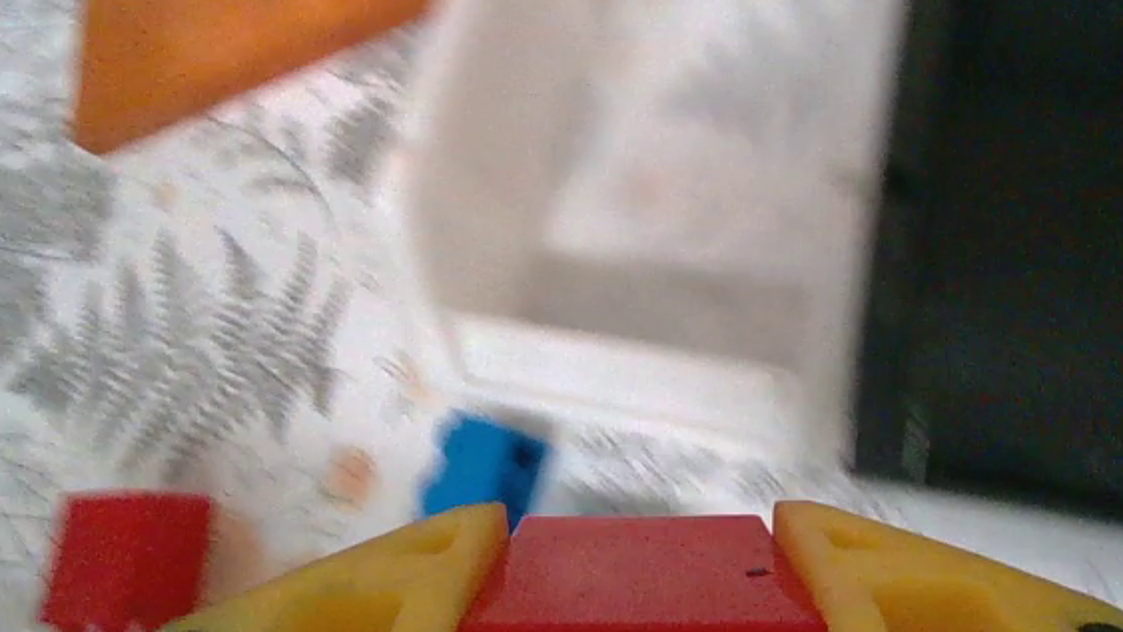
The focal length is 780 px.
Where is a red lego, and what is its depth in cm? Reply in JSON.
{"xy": [643, 619], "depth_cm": 6.8}
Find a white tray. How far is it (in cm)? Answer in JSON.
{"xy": [645, 319], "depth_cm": 24.8}
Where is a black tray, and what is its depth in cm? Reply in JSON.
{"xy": [1084, 130], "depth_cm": 22.7}
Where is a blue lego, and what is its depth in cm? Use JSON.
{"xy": [487, 465], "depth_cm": 21.3}
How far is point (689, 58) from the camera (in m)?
0.279
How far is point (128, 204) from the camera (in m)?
0.336
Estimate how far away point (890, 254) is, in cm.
16.2
